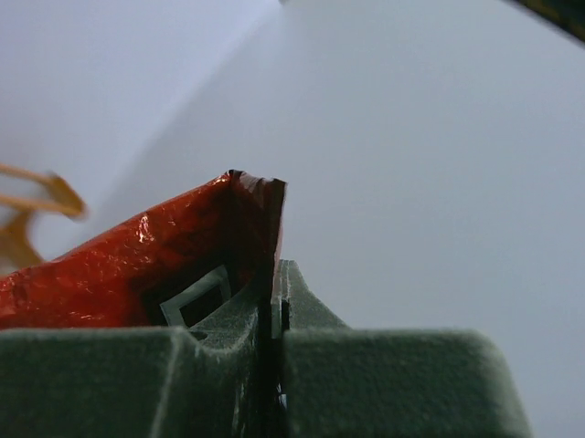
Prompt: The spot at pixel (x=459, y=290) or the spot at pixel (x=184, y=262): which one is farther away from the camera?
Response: the spot at pixel (x=459, y=290)

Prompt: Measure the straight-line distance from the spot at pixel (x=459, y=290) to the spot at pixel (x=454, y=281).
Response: ~1.9cm

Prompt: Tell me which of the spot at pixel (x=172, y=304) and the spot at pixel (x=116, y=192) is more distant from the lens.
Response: the spot at pixel (x=116, y=192)

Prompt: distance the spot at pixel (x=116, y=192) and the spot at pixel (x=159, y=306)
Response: ~83.1cm

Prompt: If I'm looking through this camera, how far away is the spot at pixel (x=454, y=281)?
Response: ~70.2cm

